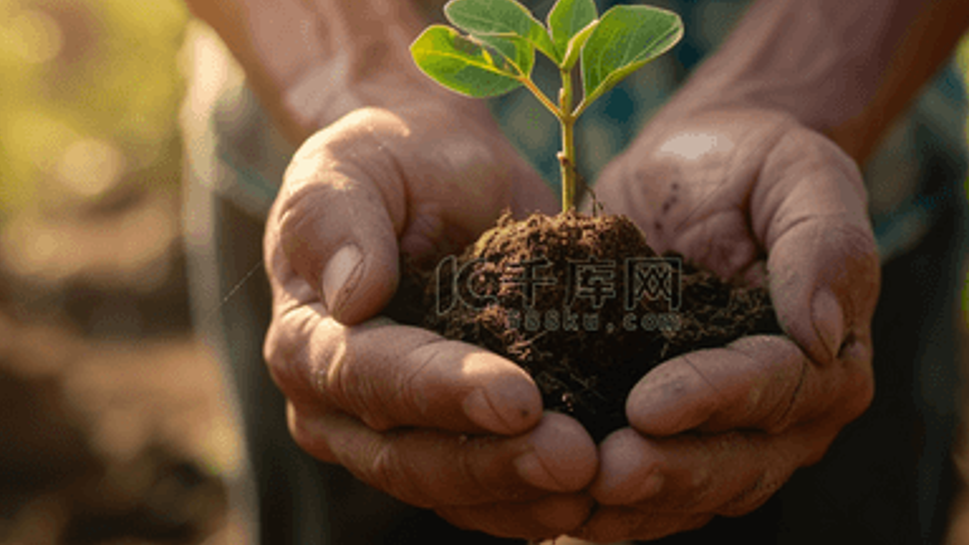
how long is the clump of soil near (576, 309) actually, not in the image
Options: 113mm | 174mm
113mm
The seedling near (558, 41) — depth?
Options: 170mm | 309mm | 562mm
309mm
